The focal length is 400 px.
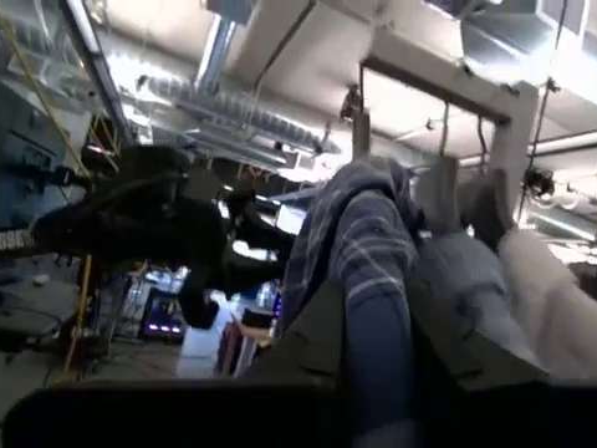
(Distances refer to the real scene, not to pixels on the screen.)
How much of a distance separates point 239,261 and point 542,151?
247.0 centimetres

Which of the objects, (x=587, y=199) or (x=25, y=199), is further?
(x=587, y=199)

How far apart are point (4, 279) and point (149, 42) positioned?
3195 millimetres

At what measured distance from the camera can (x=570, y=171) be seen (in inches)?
139.13

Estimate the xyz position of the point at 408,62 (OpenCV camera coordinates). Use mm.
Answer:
(79, -115, 281)

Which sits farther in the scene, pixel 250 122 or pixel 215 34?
pixel 250 122

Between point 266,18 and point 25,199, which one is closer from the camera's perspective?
point 25,199

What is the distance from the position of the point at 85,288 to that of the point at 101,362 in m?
2.371

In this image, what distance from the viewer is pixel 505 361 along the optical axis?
0.060 m

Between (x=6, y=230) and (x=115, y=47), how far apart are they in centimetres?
378.8

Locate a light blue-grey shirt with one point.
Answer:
(468, 293)

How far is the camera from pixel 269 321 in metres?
2.627

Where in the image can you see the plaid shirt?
(361,249)

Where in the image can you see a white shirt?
[567, 330]

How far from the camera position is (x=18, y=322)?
0.891m

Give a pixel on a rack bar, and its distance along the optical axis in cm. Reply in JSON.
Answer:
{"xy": [432, 75], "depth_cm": 28.6}

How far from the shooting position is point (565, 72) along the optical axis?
2.148m

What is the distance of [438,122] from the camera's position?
385.8 cm

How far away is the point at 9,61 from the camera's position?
413.9 centimetres

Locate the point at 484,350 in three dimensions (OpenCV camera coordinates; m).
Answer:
(0.031, 0.021, 0.064)

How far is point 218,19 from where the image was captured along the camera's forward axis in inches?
110.40
